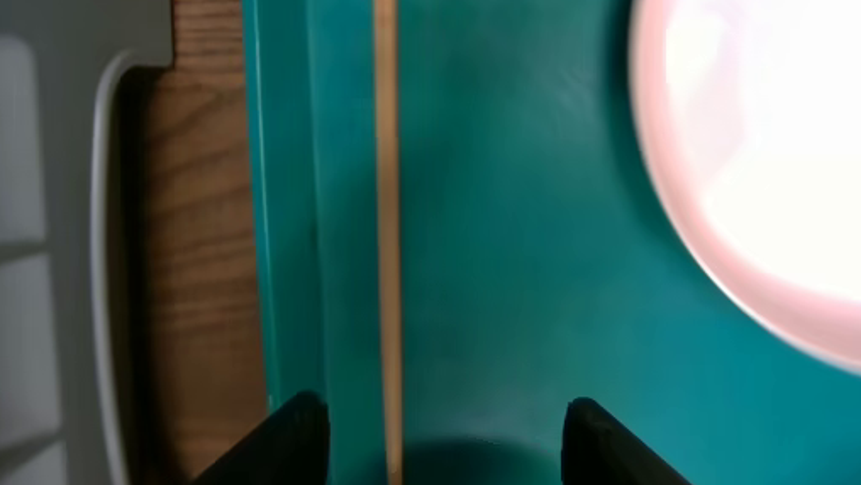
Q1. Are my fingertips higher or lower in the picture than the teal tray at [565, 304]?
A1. lower

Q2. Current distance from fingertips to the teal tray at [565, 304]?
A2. 100 mm

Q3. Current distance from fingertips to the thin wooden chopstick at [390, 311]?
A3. 97 mm

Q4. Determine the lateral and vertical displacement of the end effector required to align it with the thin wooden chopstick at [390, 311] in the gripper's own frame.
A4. 19 mm left, 38 mm down

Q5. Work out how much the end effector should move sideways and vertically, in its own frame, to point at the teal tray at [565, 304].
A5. 40 mm right, 33 mm down

